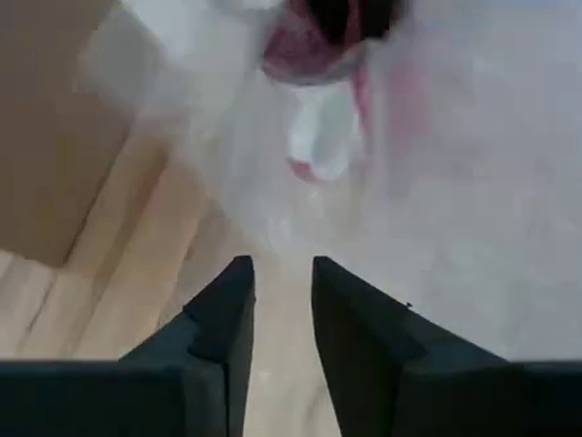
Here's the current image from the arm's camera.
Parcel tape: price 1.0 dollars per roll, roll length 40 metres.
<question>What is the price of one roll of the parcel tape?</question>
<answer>One roll of the parcel tape costs 1.0 dollars.</answer>
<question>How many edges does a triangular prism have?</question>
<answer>A triangular prism has nine edges.</answer>
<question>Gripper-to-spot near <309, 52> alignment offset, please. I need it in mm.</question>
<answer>Right: 24 millimeters, up: 56 millimeters</answer>
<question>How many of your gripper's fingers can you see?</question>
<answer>Two fingers.</answer>
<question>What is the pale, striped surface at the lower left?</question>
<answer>It looks like a wooden surface made of light planks.</answer>
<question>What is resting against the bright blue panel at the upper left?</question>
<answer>The panel at the upper left is brown, not bright blue.</answer>
